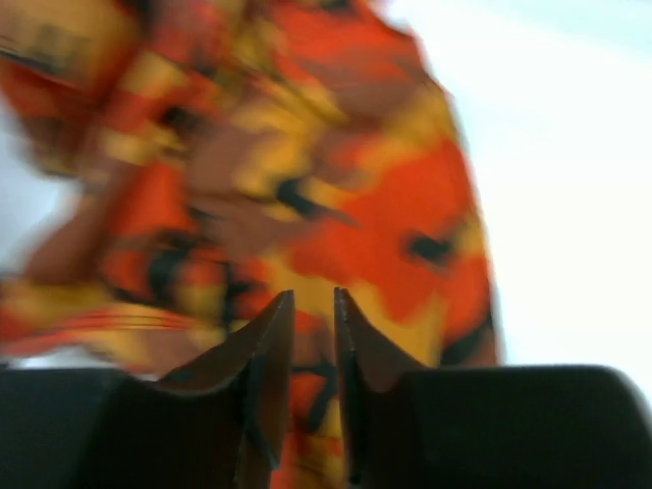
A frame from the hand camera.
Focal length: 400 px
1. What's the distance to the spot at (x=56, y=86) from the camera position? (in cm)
The camera is separated from the spot at (x=56, y=86) by 31.8 cm.
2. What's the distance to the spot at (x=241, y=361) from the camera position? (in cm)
The camera is separated from the spot at (x=241, y=361) by 8.4 cm.
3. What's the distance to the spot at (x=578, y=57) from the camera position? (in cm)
The camera is separated from the spot at (x=578, y=57) by 28.2 cm.
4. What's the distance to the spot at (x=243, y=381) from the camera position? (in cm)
The camera is separated from the spot at (x=243, y=381) by 7.9 cm.
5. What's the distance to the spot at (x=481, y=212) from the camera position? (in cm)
The camera is separated from the spot at (x=481, y=212) by 27.7 cm.
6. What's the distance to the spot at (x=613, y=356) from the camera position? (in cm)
The camera is separated from the spot at (x=613, y=356) by 23.6 cm.
